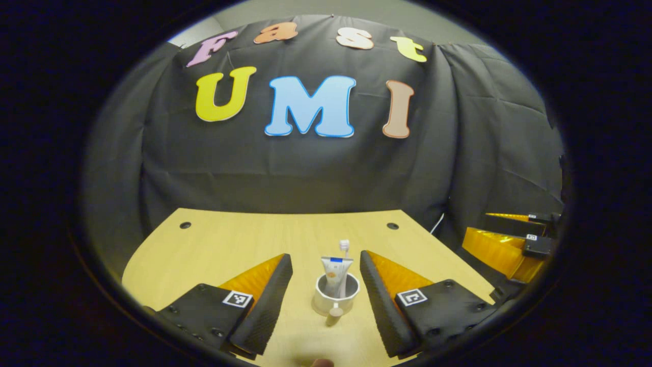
[request] Let me know the depth of the surface at (x=252, y=77). Reply in plain English.
[reply] 47.2 centimeters.
[request] Let me know the depth of the white cup at (x=336, y=302). Reply in plain English.
[reply] 21.8 centimeters.
[request] Let me know the depth of the pale wooden table at (x=229, y=244). Reply in plain English.
[reply] 44.3 centimeters.
[request] Let me know the depth of the surface at (x=185, y=176). Reply in plain English.
[reply] 58.6 centimeters.
[request] Let me know the depth of the black cloth at (x=305, y=173). Reply in plain English.
[reply] 66.1 centimeters.
[request] Let me know the depth of the surface at (x=188, y=156). Reply in plain English.
[reply] 55.0 centimeters.
[request] If you stretched a string from the black cloth at (x=305, y=173) straight to the surface at (x=282, y=149), how long would it be? Reply in plain English.
[reply] About 14.6 centimeters apart.
